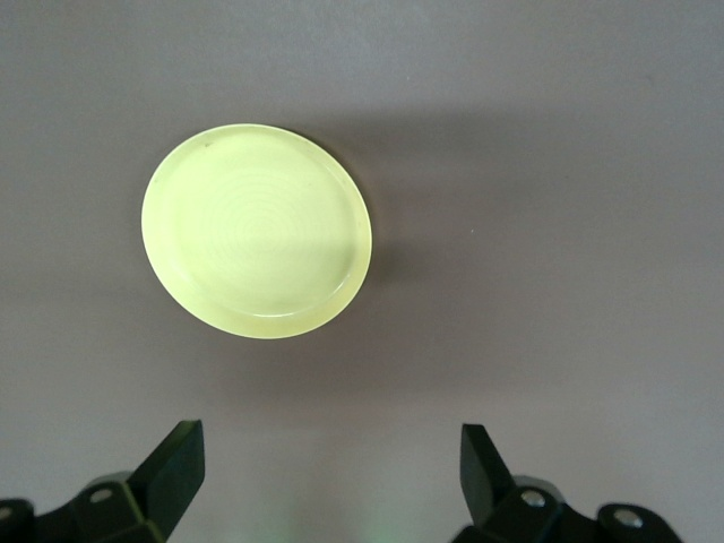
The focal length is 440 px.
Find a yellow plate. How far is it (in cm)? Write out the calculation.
Position in the image: (255, 221)
Edges: (175, 149), (339, 313)
Size in pixels = √((339 − 175)² + (313 − 149)²) = 232 px
True size ≈ 18.8 cm
Distance from the camera = focal length × true size / size in pixels = 440 × 18.8 / 232 = 35.7 cm
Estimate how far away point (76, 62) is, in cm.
31.7
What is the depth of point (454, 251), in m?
0.38
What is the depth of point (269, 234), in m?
0.37
